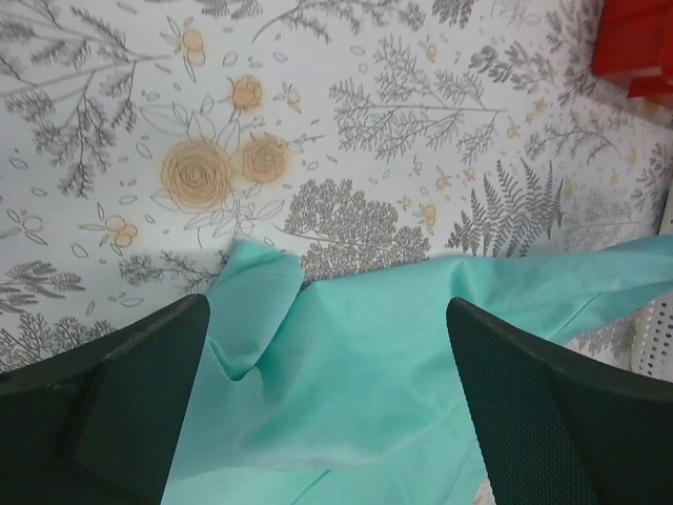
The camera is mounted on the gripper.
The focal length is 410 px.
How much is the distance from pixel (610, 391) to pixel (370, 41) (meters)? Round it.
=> Around 0.26 meters, point to point.
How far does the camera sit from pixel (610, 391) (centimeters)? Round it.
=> Pixel (610, 391) sits about 7 centimeters away.
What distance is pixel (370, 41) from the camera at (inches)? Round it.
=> Somewhere near 11 inches.
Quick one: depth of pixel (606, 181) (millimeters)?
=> Approximately 435 millimeters.
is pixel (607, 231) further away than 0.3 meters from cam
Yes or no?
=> Yes
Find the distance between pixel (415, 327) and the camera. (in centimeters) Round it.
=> Roughly 33 centimeters.
